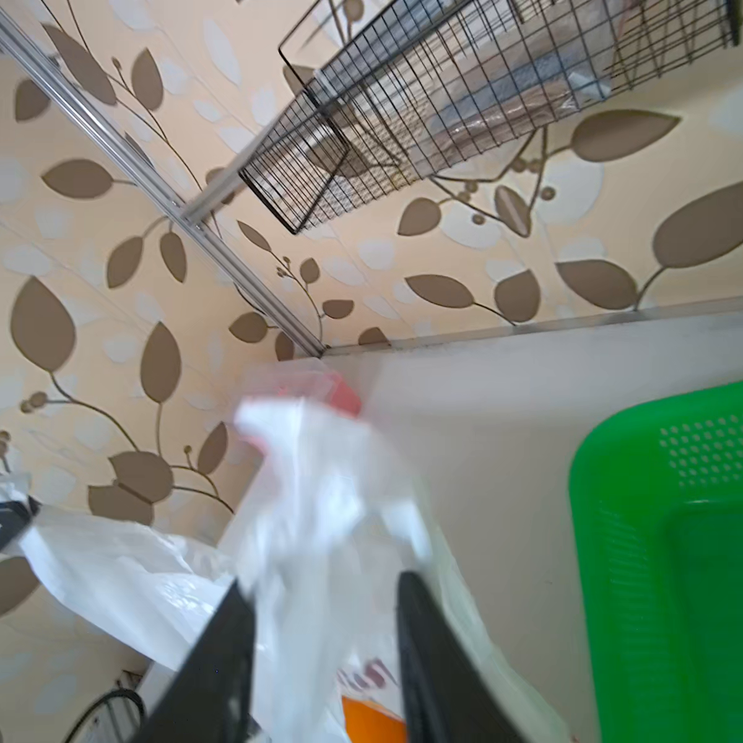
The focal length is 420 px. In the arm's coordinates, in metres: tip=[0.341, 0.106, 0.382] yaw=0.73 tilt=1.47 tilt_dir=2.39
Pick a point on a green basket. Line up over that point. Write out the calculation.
Green basket: at (739, 488)
Spot straight below the gripper: below the picture
Offset right in the picture ≈ 0.147 m
Offset up in the picture ≈ 0.180 m
Picture right, in the arm's axes = (cos(yaw), sin(yaw)) = (cos(0.73), sin(0.73)) = (0.745, 0.667)
Picture up, in the arm's axes = (-sin(yaw), cos(yaw)) = (-0.667, 0.745)
Move = offset right · picture right + offset up · picture up = 0.147 · (0.745, 0.667) + 0.180 · (-0.667, 0.745) = (-0.011, 0.232) m
Target = tip + move = (0.341, 0.106) + (-0.011, 0.232) = (0.330, 0.338) m
Distance to move = √((-0.011)² + 0.232²) = 0.232 m
Lined up to begin with (within 0.02 m)? 0.232 ≥ 0.02, so no
